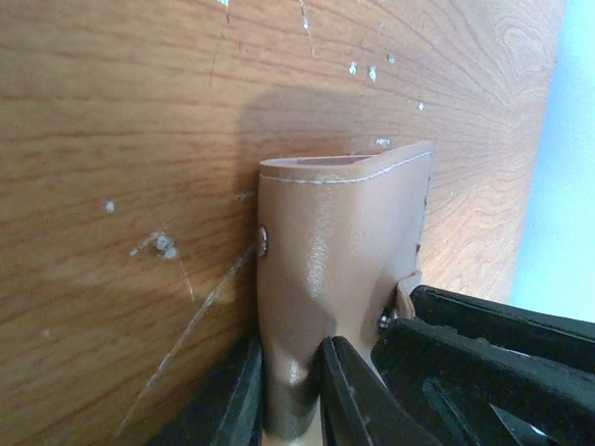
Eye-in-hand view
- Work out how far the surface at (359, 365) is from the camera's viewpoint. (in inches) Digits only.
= 3.0
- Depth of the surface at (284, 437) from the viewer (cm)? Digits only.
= 9.2
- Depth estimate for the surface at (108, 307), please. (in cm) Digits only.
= 6.4
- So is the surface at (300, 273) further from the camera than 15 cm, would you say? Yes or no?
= no
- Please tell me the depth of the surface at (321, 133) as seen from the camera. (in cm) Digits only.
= 10.5
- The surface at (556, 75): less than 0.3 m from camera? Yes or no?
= no
